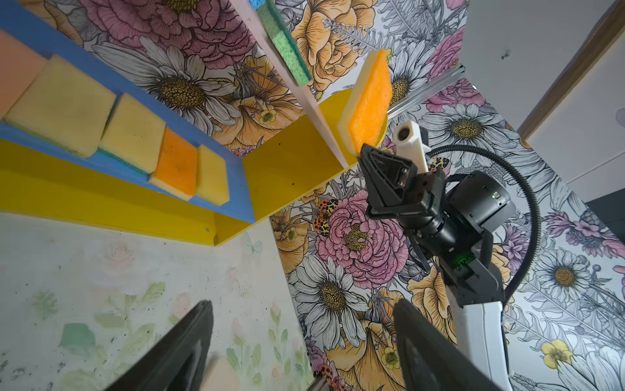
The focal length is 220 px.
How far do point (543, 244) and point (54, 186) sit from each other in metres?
1.136

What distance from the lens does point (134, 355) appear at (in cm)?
34.2

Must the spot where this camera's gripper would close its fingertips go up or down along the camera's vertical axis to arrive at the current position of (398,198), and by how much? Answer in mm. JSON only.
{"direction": "up", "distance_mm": 39}

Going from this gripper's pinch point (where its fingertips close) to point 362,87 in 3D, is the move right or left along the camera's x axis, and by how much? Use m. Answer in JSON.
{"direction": "right", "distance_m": 0.067}

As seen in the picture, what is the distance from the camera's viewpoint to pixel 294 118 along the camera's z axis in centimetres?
78.6

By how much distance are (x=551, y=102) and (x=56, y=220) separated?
2844mm

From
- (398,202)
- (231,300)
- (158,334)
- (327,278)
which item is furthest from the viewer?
(327,278)

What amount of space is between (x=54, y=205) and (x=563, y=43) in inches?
103.01

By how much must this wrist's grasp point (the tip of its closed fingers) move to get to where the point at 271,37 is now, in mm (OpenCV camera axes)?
(-33, -197, 133)

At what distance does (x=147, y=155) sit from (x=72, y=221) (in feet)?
0.533

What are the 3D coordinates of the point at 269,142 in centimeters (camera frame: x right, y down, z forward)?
(-10.0, -12.2, 62.4)

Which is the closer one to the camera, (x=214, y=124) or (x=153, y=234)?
(x=153, y=234)

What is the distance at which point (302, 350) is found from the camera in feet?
2.395

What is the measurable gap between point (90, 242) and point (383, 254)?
31.39 inches

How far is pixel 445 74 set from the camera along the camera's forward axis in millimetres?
856

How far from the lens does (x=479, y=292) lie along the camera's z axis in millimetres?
295

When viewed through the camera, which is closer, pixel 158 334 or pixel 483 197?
pixel 483 197

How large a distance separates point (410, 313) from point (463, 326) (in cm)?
34.0

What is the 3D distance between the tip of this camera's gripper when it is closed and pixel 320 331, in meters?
0.865

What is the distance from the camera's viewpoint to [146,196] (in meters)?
0.471

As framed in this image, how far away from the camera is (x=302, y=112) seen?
2.553 feet

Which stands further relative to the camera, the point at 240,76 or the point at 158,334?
the point at 240,76

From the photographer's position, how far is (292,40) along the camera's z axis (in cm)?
23.5

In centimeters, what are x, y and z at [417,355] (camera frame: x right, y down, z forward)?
(4.2, 5.9, 8.2)

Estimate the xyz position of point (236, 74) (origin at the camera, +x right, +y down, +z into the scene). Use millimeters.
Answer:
(-181, -283, 585)

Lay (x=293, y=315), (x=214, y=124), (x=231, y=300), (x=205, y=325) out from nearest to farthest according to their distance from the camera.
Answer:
1. (x=205, y=325)
2. (x=231, y=300)
3. (x=214, y=124)
4. (x=293, y=315)

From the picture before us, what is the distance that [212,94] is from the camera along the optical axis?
60.2 cm
